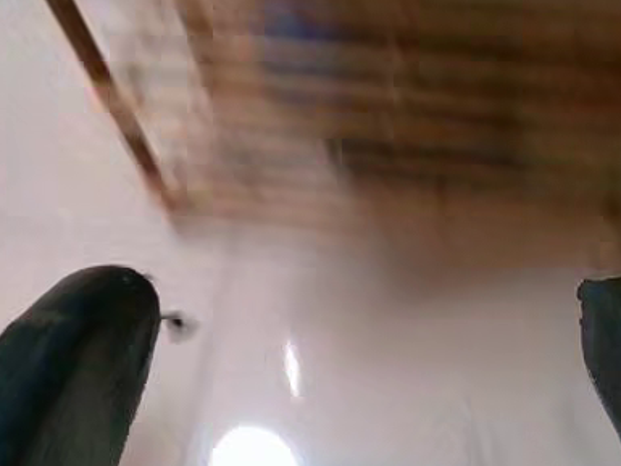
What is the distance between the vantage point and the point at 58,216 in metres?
0.862

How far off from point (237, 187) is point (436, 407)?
37.3 centimetres

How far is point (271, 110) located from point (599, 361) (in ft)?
2.353

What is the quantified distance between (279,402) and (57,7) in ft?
1.515

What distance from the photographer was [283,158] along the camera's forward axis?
873 mm

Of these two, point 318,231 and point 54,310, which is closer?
point 54,310

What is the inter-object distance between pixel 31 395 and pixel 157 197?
82.0cm

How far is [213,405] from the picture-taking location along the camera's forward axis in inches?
29.18

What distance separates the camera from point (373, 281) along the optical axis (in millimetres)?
814

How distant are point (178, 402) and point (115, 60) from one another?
380 millimetres

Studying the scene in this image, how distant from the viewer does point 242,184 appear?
0.864m

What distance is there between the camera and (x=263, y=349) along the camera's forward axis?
77.4 cm

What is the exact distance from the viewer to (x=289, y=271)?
2.693 ft

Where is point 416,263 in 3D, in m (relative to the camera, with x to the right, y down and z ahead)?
(0.133, 0.038, 0.823)

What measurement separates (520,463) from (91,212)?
1.984 feet

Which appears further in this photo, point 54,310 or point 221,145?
point 221,145

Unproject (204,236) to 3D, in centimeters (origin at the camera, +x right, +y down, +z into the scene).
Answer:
(-13.8, 0.4, 84.3)

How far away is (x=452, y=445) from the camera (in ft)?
2.294

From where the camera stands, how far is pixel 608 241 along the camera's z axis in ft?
2.695

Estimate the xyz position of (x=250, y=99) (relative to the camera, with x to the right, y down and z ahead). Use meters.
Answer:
(-0.072, -0.159, 0.777)
